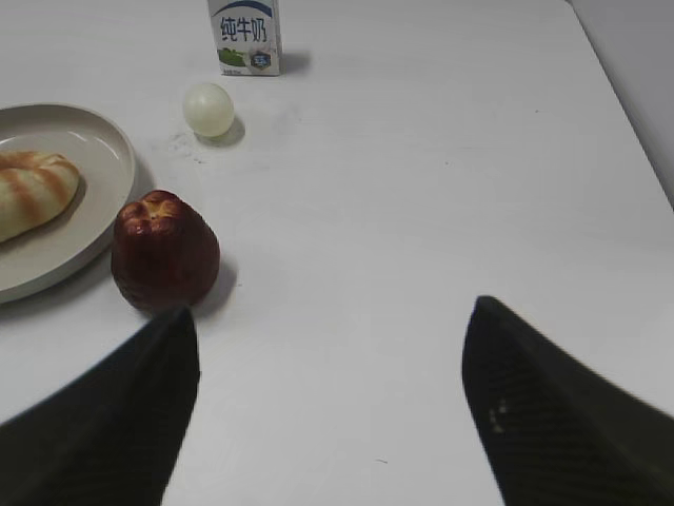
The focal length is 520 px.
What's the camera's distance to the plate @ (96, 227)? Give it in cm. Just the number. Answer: 44.3
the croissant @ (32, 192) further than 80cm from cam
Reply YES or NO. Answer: NO.
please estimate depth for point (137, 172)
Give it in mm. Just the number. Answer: 473
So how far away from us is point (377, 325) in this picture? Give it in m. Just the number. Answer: 0.379
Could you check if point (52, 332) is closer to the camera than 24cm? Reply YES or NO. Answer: NO.
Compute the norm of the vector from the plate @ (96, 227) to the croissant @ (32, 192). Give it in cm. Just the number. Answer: 5.5
